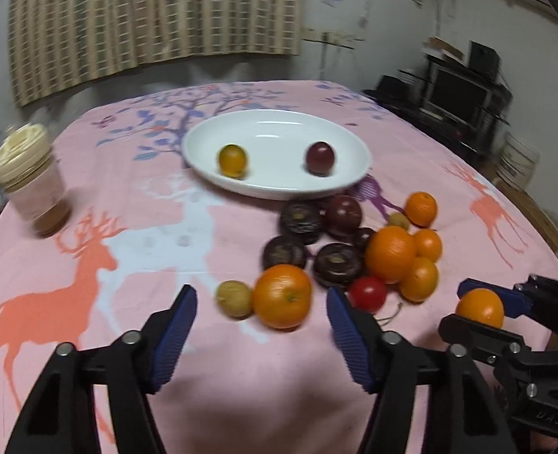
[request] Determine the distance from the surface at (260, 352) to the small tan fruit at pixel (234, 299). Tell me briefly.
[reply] 41mm or so.
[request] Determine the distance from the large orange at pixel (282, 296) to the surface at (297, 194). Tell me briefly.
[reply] 116mm or so.
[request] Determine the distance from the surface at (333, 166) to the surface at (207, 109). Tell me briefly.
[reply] 351mm or so.
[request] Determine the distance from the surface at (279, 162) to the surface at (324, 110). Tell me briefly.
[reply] 323mm or so.
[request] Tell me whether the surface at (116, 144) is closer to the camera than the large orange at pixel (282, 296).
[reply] No.
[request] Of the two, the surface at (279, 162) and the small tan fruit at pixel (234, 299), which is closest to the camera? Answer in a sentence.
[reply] That's the small tan fruit at pixel (234, 299).
